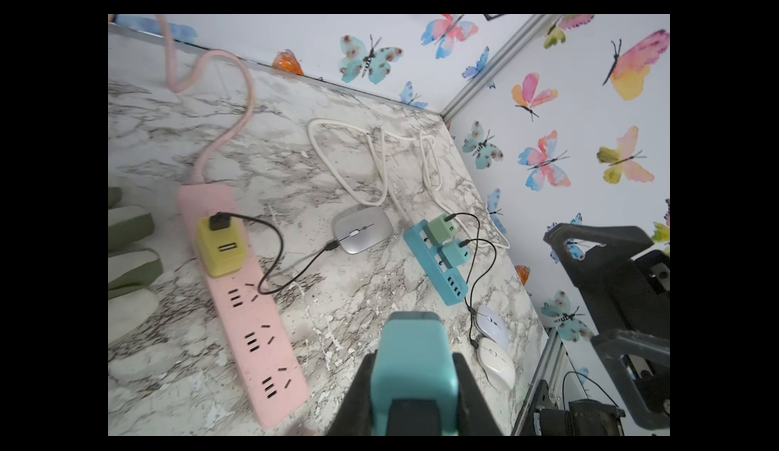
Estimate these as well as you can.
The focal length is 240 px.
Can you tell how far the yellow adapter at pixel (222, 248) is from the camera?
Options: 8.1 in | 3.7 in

8.1 in

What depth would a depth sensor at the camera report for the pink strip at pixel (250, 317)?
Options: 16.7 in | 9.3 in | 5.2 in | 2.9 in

9.3 in

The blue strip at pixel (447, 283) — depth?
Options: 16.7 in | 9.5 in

16.7 in

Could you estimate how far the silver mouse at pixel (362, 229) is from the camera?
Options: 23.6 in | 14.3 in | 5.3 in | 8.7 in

14.3 in

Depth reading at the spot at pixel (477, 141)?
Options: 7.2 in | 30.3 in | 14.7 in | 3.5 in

30.3 in

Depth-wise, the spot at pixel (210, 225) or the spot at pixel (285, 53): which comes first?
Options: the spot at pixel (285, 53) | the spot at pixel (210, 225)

the spot at pixel (210, 225)

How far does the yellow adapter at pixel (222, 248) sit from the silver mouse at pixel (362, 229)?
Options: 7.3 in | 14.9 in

7.3 in

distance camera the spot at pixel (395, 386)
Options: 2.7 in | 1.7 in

2.7 in

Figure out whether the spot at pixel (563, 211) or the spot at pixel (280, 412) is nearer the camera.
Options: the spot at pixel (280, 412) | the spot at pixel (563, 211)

the spot at pixel (280, 412)

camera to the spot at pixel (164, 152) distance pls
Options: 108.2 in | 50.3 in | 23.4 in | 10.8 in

10.8 in

